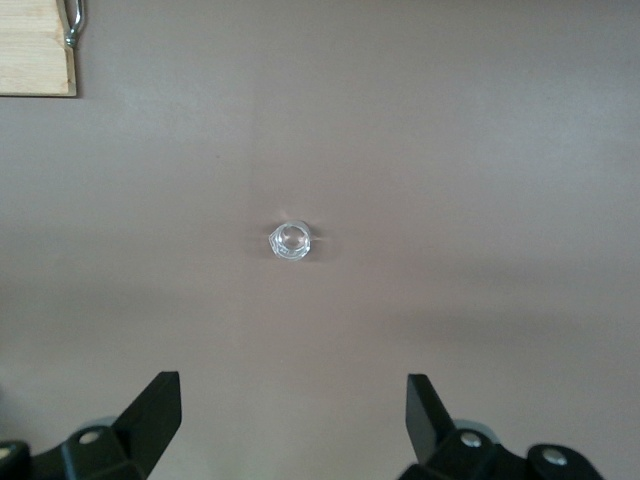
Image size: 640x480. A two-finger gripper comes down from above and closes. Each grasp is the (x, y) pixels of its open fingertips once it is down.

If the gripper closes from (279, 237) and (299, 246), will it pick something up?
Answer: No

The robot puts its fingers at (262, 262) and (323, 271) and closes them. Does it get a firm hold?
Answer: No

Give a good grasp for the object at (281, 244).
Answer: [[266, 229], [311, 255]]

